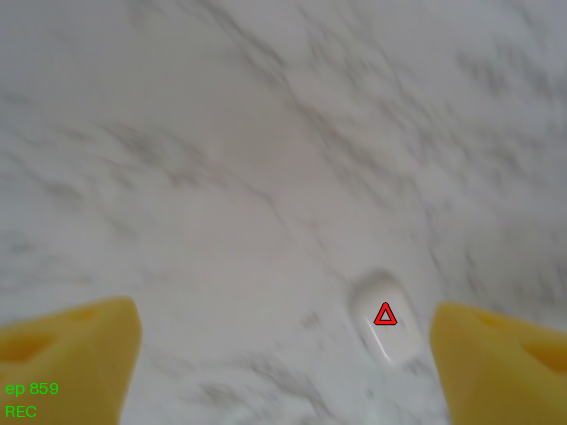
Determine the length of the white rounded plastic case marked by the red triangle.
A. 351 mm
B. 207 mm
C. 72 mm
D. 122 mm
C
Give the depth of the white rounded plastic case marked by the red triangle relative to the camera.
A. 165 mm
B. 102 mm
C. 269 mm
C
